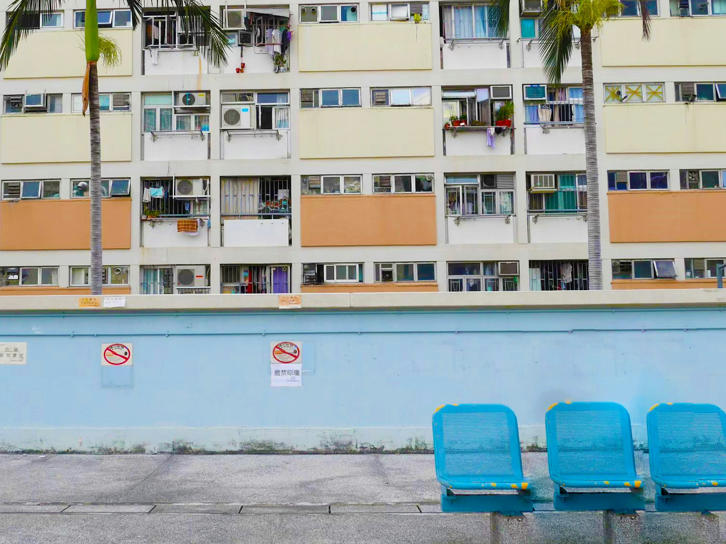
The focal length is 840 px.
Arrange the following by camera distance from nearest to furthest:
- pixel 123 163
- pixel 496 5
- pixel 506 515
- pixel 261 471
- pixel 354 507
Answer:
1. pixel 506 515
2. pixel 354 507
3. pixel 261 471
4. pixel 496 5
5. pixel 123 163

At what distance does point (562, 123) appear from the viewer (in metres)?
24.9

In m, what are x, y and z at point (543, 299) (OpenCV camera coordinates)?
(2.62, 0.39, 12.60)

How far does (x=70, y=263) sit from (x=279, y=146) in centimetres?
700

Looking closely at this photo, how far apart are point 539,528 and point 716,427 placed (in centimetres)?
181

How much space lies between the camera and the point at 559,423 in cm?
729

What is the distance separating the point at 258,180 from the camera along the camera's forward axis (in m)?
24.4

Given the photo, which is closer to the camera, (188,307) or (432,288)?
(188,307)

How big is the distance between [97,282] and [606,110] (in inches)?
617

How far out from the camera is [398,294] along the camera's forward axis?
41.0 ft

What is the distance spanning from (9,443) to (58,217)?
503 inches

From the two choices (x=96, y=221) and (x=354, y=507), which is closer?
(x=354, y=507)

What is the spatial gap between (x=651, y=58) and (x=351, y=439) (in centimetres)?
1750

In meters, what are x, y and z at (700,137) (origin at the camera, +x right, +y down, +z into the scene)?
(9.65, -3.89, 25.00)

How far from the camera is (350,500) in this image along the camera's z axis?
932 cm

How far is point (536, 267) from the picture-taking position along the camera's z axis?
81.1 feet

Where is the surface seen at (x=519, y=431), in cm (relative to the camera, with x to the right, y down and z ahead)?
(198, 204, 1107)

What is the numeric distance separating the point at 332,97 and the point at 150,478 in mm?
16126

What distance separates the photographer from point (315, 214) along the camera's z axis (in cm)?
2414

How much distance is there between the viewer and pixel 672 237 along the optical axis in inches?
974

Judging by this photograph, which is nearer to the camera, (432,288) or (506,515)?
(506,515)

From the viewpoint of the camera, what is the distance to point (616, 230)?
24674 millimetres

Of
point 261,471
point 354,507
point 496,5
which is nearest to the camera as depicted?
point 354,507
